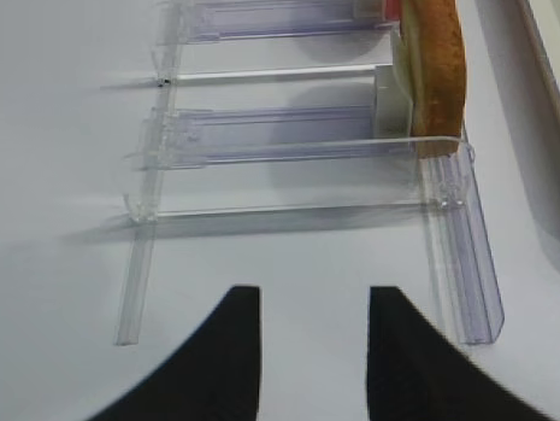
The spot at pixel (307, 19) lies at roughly 16 inches from the camera.
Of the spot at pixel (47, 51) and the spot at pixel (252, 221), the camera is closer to the spot at pixel (252, 221).
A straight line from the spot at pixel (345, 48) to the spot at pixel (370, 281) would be 7 inches long.
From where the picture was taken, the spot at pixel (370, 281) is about 12 inches away.
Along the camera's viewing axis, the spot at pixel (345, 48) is 15 inches out.
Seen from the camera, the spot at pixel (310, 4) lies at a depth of 16 inches.
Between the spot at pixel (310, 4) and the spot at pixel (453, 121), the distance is 7 inches.
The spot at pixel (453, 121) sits 11 inches from the camera.
